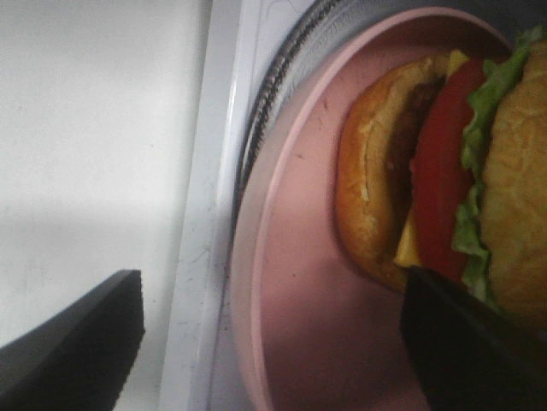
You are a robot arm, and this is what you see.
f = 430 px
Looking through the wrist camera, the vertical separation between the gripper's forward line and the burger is three centimetres up.
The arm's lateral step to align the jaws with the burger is five centimetres right.
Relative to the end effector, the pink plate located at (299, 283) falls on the right.
